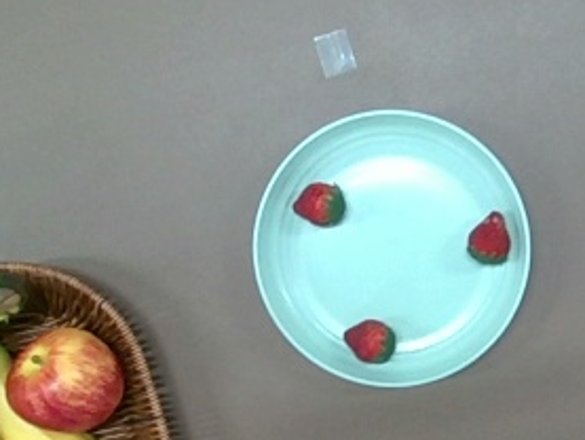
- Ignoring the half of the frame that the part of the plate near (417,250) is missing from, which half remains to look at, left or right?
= right
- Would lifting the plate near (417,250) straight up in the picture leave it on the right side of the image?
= yes
